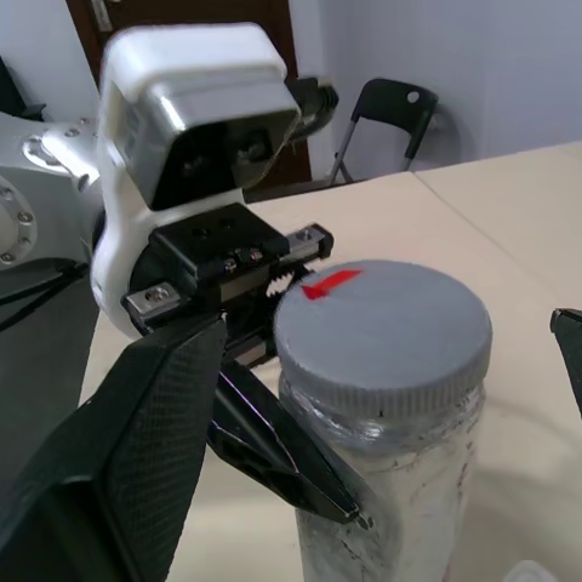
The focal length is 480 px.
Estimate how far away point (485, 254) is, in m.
0.474
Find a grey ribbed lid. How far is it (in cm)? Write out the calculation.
Location: (394, 344)
Opposite edges: (275, 339), (491, 339)
Apparent size = 491 - 275 = 216 px
Physical size ~ 4.7 cm
Depth = focal length * physical size / apparent size = 480 * 4.7 / 216 = 10.4 cm
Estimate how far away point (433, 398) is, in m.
0.096
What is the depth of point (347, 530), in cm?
11.9
